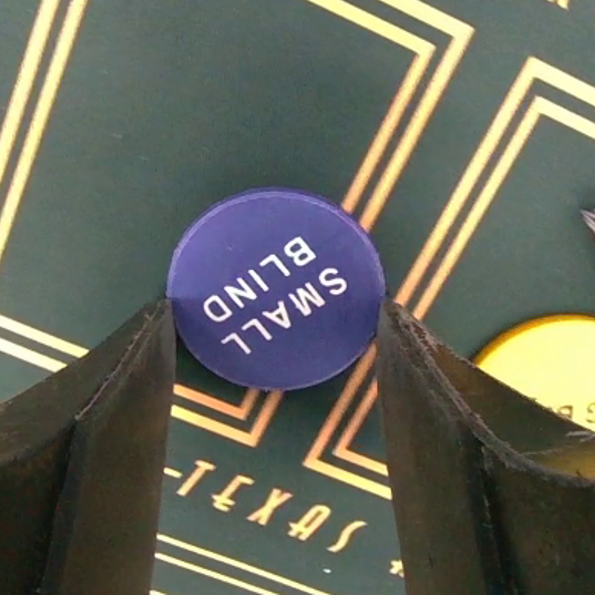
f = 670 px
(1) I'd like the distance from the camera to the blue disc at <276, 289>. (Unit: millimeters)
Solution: 141 mm
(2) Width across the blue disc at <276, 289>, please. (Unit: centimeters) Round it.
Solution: 5 cm
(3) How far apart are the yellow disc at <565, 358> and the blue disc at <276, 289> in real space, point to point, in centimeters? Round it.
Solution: 7 cm
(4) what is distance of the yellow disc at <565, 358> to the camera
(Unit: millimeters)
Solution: 150 mm
